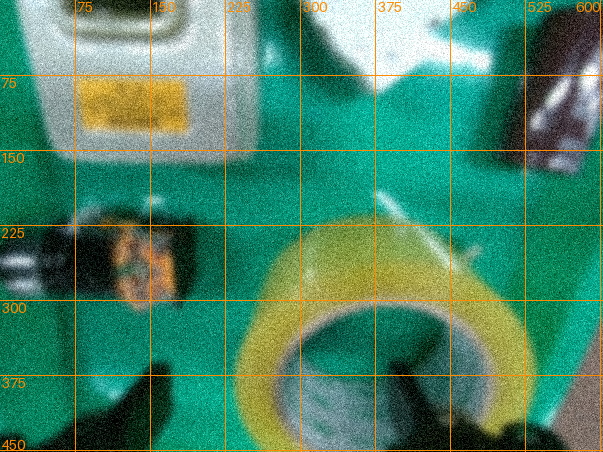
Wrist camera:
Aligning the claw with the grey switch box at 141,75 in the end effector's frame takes 1.3 inches left and 4.3 inches up.
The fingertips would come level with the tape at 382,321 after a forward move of 0.7 inches.
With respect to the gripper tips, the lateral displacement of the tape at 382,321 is 1.9 inches right.
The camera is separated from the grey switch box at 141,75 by 3.8 inches.
